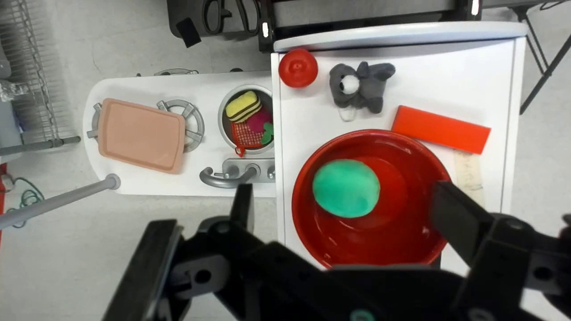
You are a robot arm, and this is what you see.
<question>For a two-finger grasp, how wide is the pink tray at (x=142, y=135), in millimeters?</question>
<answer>150</answer>
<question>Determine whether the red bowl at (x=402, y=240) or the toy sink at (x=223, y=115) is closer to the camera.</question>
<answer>red bowl</answer>
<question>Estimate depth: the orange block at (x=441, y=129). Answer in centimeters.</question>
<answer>34.5</answer>
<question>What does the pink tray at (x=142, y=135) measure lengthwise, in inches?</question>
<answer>9.0</answer>
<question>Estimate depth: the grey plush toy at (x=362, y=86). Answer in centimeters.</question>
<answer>33.5</answer>
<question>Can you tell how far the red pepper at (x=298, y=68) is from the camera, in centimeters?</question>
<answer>32.6</answer>
